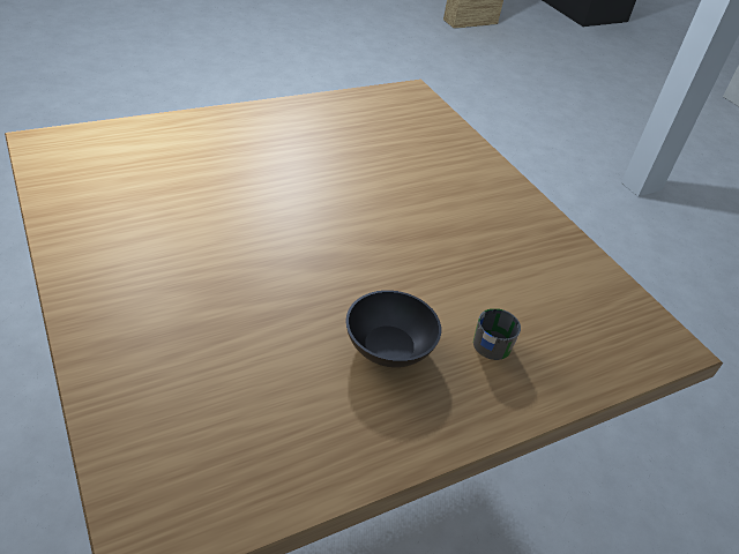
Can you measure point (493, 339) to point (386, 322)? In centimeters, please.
12.7
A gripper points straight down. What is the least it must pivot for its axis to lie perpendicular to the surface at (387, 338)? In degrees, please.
0
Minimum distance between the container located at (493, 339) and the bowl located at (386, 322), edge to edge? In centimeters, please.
4.6
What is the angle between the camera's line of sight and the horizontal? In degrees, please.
42
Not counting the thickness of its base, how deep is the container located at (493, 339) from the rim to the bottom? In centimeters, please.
3.4
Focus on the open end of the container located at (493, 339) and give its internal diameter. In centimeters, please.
4.6
